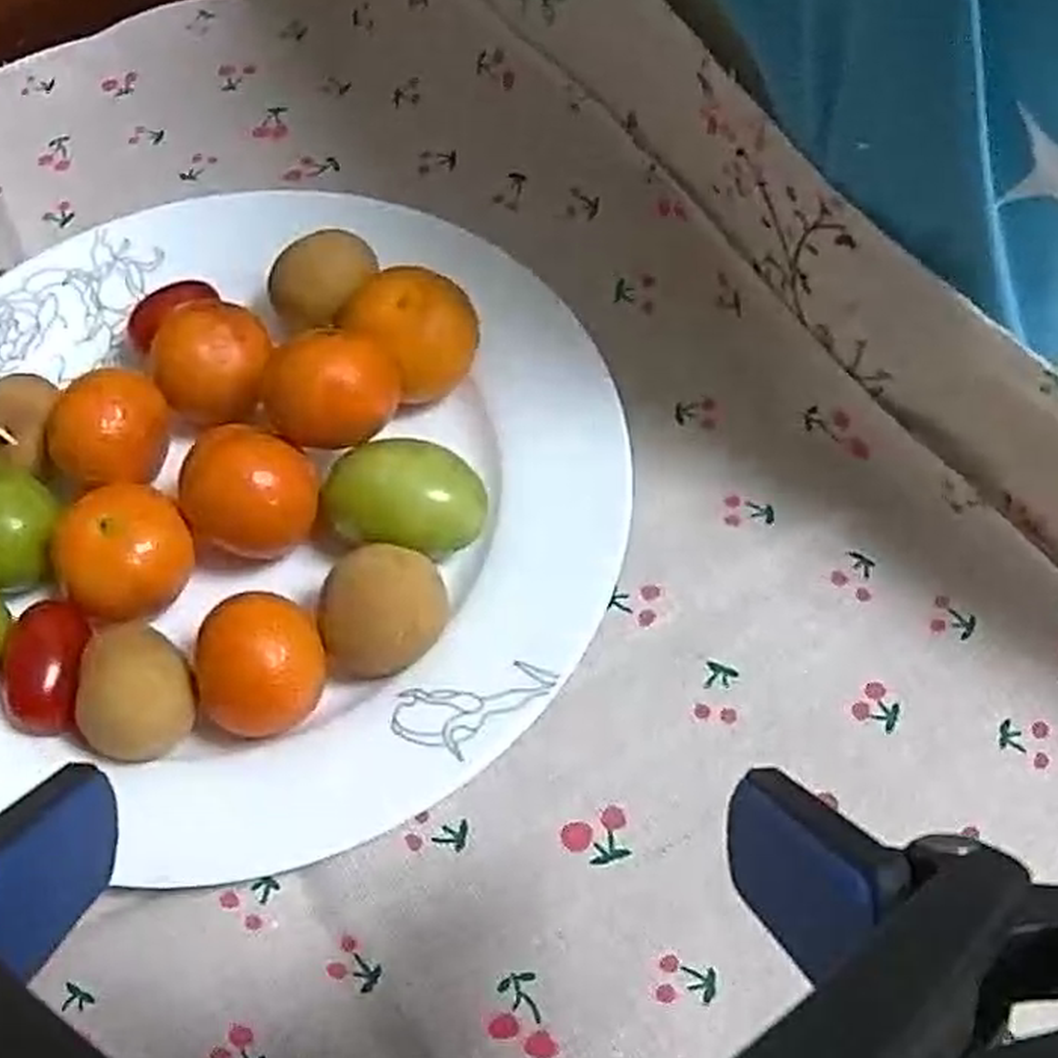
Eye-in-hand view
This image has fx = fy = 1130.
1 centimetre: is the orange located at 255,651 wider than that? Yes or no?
Yes.
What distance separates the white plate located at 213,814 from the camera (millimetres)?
219
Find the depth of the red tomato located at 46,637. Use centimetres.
23.4
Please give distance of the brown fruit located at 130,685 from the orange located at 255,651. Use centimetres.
2.7
